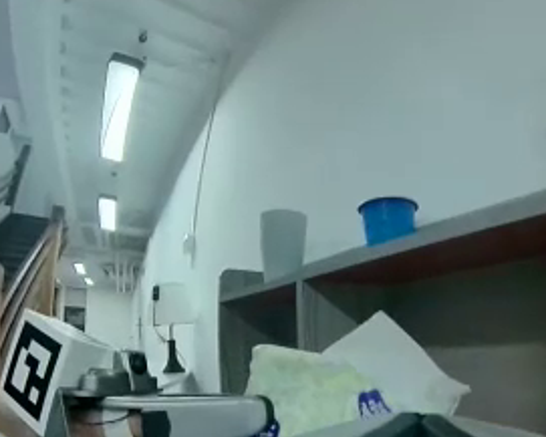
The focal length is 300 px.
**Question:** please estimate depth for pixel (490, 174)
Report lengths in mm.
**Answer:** approximately 275 mm

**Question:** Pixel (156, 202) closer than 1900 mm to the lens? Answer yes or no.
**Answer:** no

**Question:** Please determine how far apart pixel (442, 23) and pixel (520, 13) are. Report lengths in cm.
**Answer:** approximately 14.2 cm

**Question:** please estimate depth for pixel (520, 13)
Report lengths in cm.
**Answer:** approximately 27.5 cm

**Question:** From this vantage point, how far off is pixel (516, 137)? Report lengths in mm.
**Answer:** approximately 253 mm

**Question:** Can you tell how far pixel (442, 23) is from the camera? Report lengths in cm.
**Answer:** approximately 40.4 cm

